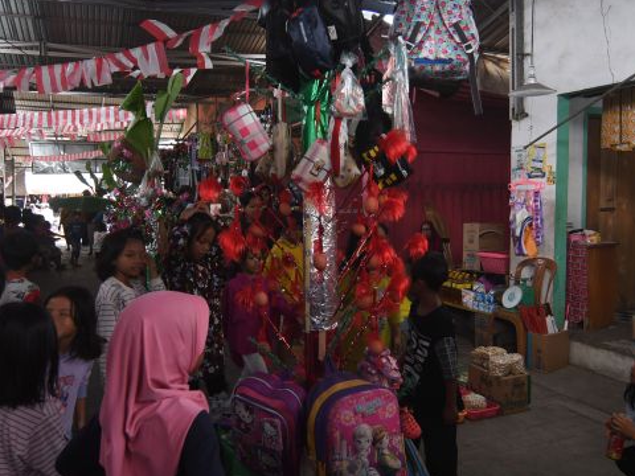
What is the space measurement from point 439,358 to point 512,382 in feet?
6.79

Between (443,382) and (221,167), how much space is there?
14.1 ft

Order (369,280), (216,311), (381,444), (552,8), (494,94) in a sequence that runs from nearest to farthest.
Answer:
1. (381,444)
2. (369,280)
3. (216,311)
4. (552,8)
5. (494,94)

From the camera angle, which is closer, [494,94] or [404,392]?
[404,392]

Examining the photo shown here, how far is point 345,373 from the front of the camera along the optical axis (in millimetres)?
2298

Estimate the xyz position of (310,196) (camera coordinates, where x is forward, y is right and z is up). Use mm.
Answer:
(2328, -31, 172)

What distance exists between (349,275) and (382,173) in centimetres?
51

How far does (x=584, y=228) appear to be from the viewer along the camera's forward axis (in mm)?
6456

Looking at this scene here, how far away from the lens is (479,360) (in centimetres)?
509

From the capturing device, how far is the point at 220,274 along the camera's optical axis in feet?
13.4

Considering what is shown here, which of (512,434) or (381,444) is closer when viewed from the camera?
(381,444)

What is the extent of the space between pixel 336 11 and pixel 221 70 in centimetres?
913

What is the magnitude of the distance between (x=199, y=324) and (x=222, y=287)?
233 cm

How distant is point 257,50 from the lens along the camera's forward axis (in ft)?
30.1

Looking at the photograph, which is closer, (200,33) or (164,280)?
(164,280)

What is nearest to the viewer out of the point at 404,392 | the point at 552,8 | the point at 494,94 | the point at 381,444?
the point at 381,444

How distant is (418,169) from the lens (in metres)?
8.21

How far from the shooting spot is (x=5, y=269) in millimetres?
3810

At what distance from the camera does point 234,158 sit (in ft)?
19.7

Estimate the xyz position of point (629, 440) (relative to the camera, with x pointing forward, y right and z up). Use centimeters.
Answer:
(317, 170, -111)

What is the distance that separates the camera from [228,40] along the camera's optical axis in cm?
864

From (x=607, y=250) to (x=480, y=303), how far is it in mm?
1600

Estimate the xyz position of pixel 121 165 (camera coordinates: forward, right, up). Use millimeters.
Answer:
(7142, -2472, 911)
